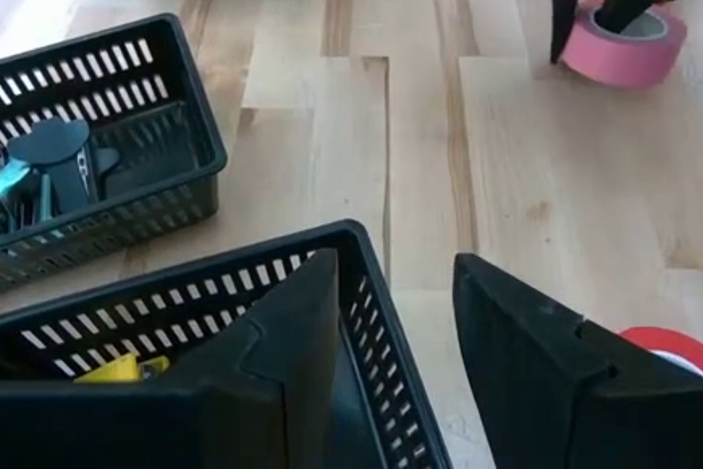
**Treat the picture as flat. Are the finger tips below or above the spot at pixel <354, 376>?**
above

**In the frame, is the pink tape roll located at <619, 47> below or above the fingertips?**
above

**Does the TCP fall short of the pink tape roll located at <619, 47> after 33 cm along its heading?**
no

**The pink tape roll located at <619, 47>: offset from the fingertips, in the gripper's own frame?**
13.3 cm right; 2.9 cm up; 18.8 cm forward

